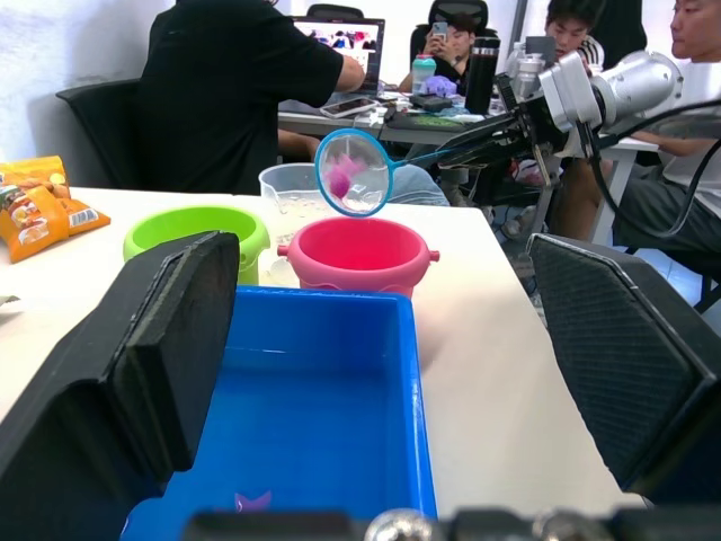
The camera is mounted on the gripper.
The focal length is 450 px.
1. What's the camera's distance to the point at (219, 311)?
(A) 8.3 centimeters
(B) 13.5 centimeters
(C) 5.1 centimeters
A
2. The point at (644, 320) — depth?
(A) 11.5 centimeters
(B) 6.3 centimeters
B
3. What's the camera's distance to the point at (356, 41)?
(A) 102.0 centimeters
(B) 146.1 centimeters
B
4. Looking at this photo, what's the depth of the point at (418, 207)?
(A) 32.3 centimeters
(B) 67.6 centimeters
B
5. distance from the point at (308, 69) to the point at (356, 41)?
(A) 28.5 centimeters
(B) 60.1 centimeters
B
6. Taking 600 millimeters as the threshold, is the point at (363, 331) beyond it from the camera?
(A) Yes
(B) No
B
